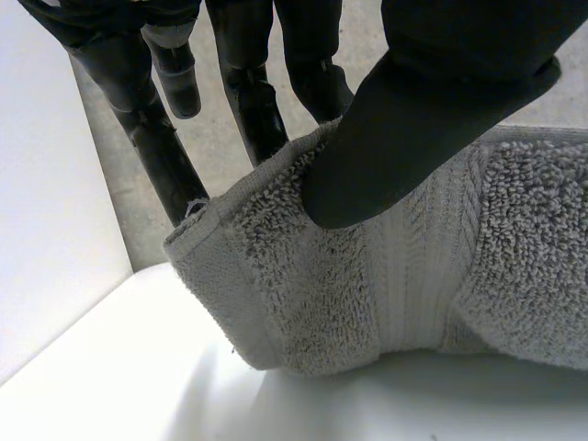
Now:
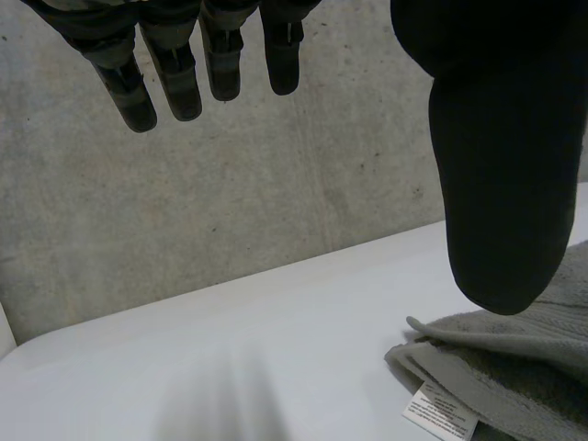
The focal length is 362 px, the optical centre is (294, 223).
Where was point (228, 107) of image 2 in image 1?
hidden
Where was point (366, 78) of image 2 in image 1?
out of view
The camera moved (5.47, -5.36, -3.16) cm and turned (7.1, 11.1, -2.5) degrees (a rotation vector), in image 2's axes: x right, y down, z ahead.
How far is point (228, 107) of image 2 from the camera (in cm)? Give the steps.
In image 1: hidden, so can't triangulate
Estimated depth: about 64.5 cm
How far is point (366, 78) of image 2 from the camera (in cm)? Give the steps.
In image 1: out of view, so can't triangulate
Estimated depth: about 70.2 cm
